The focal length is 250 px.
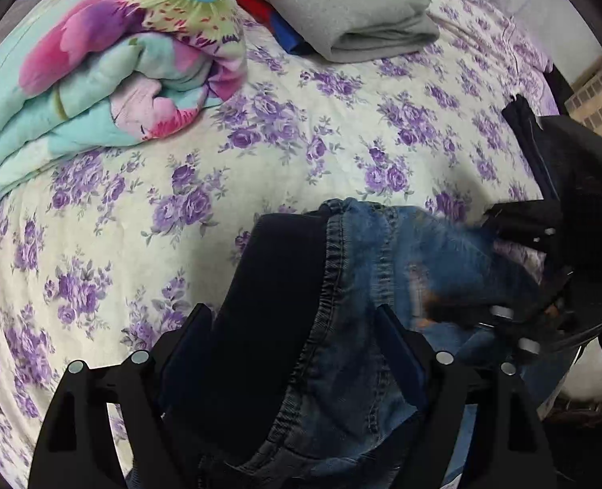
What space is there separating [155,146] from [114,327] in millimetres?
131

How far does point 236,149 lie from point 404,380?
162mm

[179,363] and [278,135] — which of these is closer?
[179,363]

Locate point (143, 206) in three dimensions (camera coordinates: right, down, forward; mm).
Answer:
(-105, -26, 139)

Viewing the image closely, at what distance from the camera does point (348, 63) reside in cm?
21.5

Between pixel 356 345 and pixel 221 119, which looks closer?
pixel 356 345

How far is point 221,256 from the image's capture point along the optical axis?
0.464 ft

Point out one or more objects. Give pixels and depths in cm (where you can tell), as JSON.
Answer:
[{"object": "purple-flowered sheet", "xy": [294, 141], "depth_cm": 17.0}, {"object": "dark garment", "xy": [534, 150]}, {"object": "jeans", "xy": [354, 302], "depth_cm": 11.3}, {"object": "folded floral quilt", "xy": [106, 74]}]

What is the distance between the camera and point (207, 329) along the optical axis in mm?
99

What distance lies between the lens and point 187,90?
0.14 m

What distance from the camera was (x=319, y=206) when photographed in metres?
0.16

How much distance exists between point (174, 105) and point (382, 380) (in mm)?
206

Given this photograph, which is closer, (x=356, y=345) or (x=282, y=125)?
(x=356, y=345)

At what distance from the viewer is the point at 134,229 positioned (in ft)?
0.44

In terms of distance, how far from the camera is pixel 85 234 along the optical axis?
126 mm

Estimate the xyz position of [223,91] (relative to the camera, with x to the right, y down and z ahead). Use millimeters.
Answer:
(-57, -115, 152)

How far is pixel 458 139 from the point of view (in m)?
0.23

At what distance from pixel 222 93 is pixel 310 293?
155 millimetres
